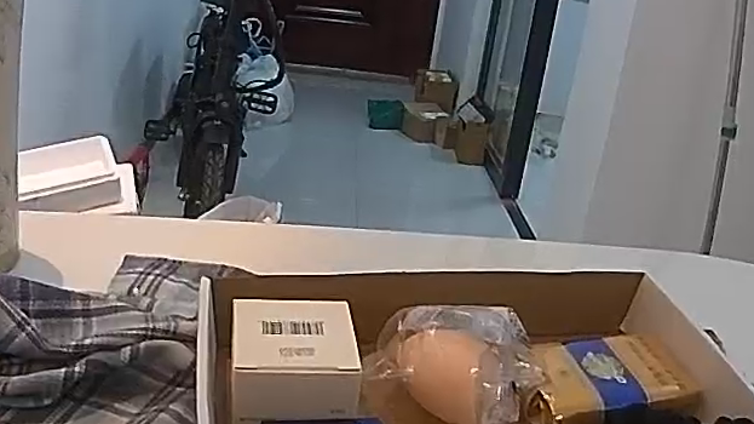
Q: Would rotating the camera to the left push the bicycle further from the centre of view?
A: no
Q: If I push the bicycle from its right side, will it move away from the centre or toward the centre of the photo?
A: away from the centre
